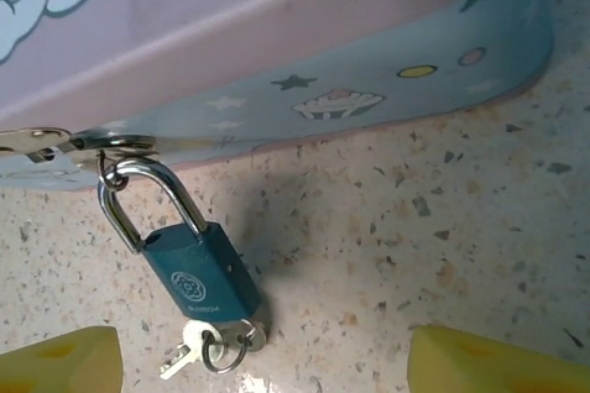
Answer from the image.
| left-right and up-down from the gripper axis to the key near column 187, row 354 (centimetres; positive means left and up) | [2.2, -4.0] |
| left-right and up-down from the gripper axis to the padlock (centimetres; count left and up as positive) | [1.6, 0.4] |
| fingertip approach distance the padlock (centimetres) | 2.4 |
